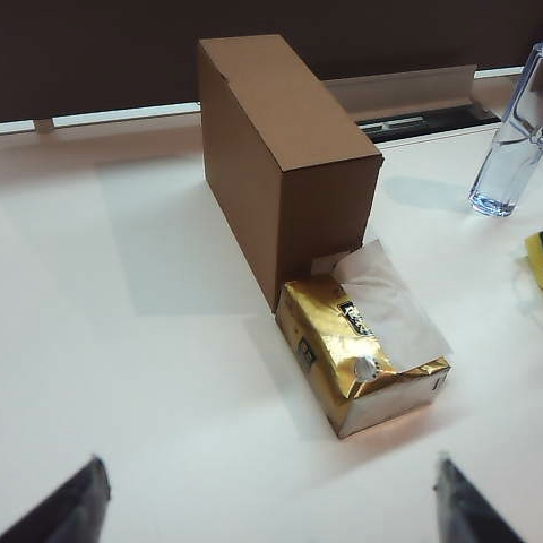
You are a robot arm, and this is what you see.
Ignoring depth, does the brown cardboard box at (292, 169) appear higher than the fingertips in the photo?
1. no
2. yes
2.
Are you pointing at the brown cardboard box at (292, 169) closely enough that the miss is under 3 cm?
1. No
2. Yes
1.
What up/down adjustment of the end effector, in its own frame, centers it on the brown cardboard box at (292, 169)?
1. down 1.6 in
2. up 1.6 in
1.
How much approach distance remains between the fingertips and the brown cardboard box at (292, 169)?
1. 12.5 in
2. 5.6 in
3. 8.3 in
1.
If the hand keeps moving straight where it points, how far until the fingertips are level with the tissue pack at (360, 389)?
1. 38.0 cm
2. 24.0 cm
2.
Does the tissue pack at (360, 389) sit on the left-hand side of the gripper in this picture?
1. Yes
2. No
2.
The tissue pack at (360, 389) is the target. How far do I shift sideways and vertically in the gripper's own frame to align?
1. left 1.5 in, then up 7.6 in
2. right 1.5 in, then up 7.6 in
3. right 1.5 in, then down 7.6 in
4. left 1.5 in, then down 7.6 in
3.
